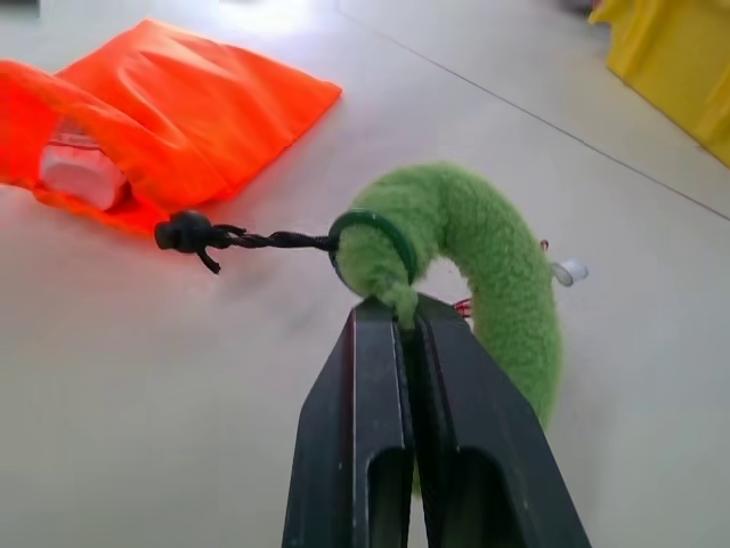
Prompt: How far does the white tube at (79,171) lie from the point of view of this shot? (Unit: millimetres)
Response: 207 millimetres

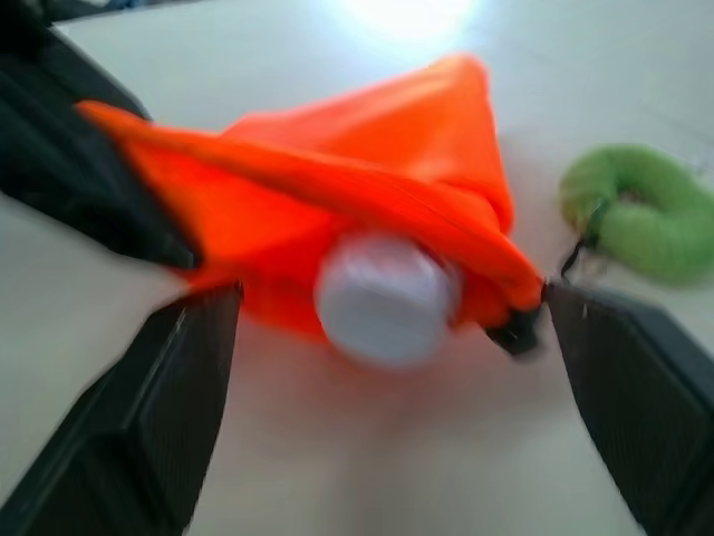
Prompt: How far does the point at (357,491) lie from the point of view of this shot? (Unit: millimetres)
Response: 117 millimetres

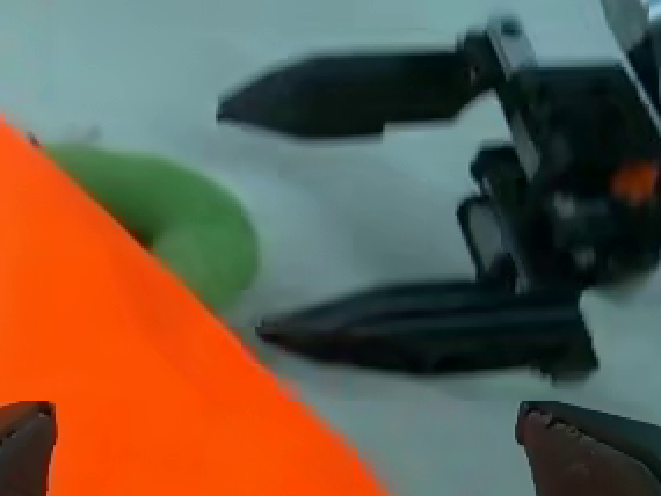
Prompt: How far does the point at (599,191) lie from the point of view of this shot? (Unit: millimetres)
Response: 238 millimetres

